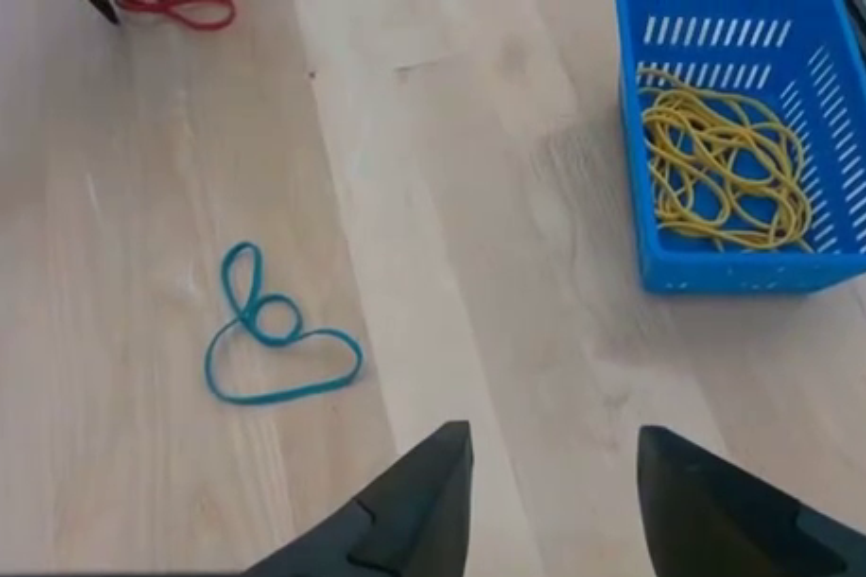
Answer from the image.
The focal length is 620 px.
Are my finger tips less than 70 cm off from the blue basket @ (761, 48)? Answer: yep
